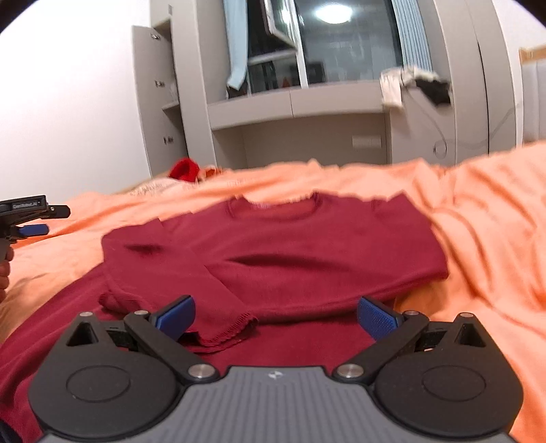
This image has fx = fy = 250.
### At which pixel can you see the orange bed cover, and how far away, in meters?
(485, 218), 0.24 meters

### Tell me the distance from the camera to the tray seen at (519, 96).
I don't see any tray in this image.

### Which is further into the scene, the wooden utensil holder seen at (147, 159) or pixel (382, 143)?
No wooden utensil holder in view, so I can't say.

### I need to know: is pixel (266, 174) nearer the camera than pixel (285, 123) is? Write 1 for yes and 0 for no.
1

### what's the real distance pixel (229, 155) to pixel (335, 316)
In the real scene, pixel (229, 155) and pixel (335, 316) are separated by 2.22 meters, point to point.

